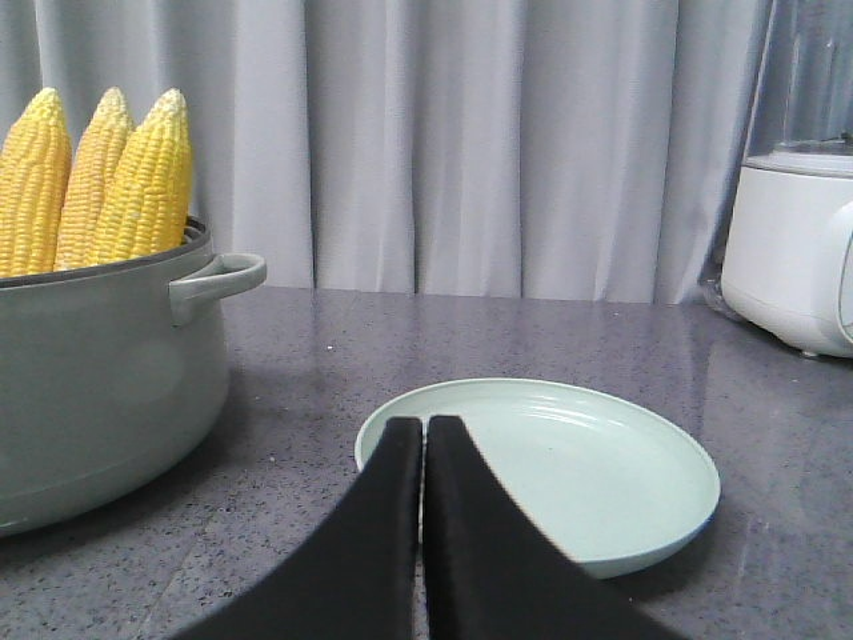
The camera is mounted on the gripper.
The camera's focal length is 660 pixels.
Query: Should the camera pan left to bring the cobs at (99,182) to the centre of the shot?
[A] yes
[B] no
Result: [A]
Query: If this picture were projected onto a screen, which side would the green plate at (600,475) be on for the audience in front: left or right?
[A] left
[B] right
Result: [B]
